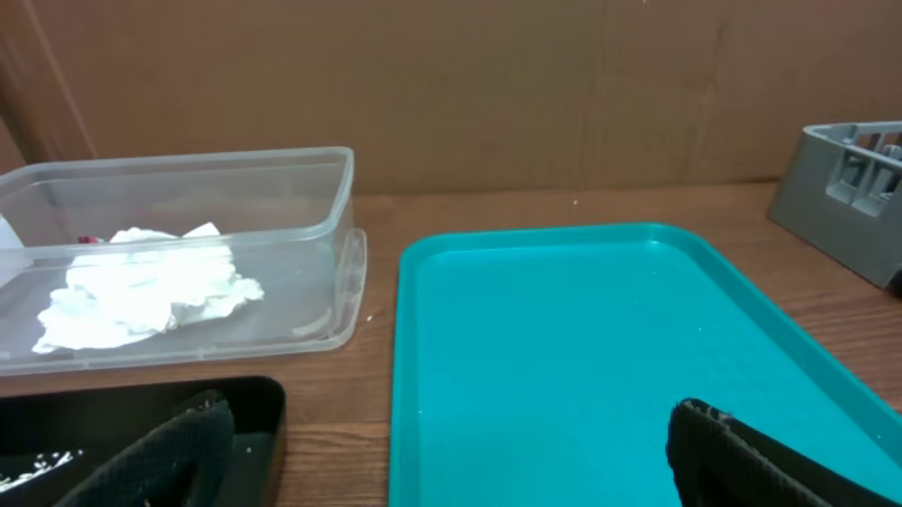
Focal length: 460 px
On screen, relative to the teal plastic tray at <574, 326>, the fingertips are lower.
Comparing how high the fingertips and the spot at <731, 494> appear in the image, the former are higher.
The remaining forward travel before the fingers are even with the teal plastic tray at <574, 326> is 235 mm.
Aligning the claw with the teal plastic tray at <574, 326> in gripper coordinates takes 98 mm to the right and 142 mm down.
